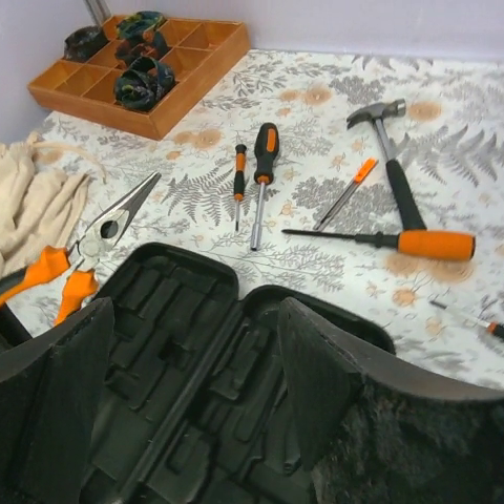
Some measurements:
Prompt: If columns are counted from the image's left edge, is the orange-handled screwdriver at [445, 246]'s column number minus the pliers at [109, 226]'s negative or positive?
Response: positive

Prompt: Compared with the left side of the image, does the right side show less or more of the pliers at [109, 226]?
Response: less

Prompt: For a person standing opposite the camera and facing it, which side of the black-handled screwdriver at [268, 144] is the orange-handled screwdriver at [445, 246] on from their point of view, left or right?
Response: left

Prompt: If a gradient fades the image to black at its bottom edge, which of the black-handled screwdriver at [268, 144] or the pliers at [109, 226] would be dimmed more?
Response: the pliers

